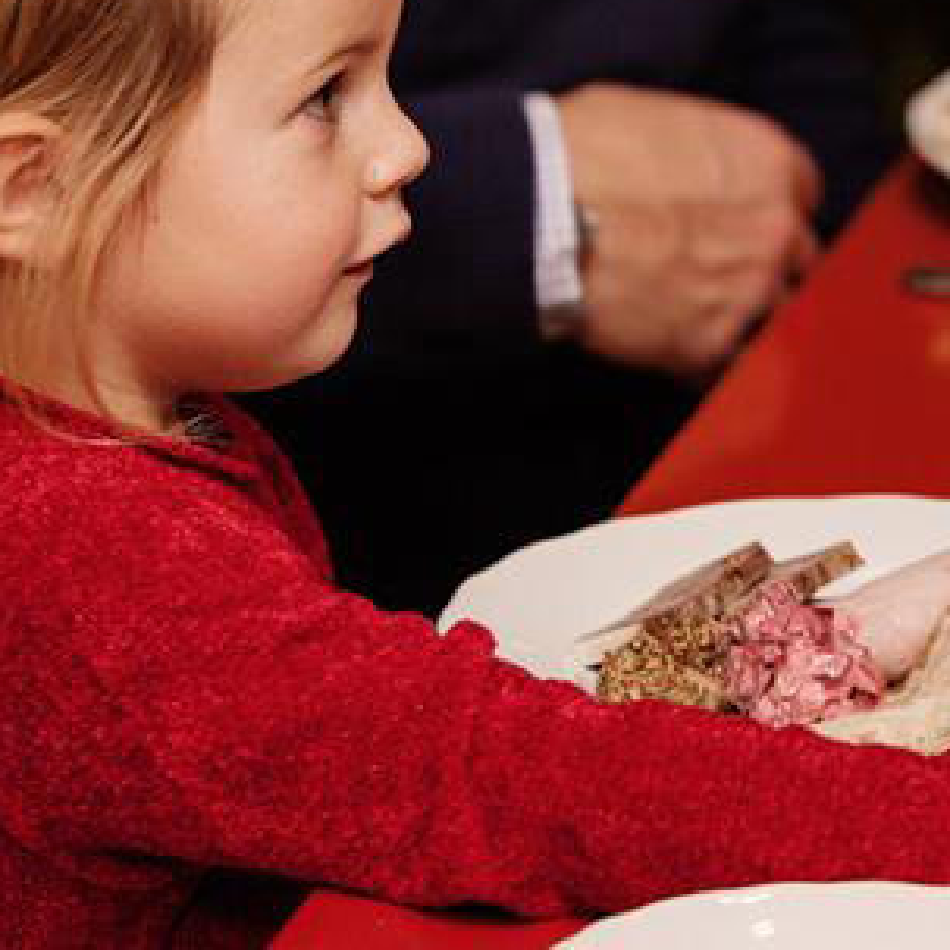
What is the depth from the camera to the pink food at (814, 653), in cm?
143.5
